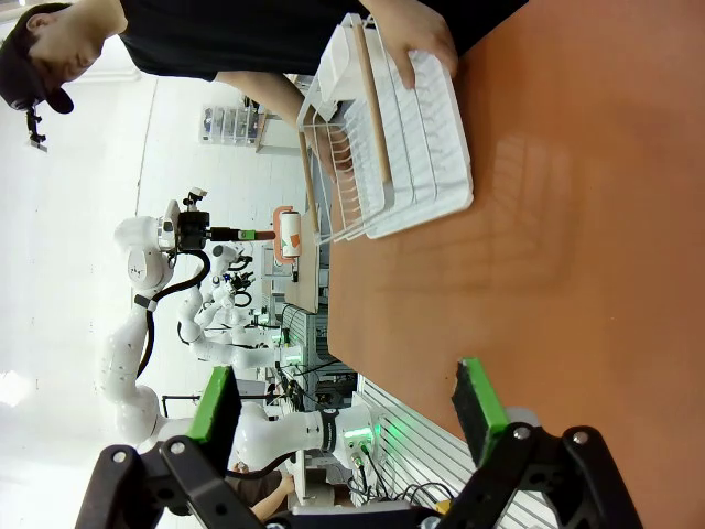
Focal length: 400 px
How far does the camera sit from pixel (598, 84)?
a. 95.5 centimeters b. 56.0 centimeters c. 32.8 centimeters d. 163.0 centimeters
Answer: c.
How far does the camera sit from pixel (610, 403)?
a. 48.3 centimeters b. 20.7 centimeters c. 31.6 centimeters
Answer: c.
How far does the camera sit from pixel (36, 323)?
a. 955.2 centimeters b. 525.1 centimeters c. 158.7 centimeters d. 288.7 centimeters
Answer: d.
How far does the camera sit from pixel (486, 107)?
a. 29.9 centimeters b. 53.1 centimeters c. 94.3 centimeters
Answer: b.
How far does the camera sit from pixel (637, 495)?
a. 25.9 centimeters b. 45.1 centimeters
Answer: a.
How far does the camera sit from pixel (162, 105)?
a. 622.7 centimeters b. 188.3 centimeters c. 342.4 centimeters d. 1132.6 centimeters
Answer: c.
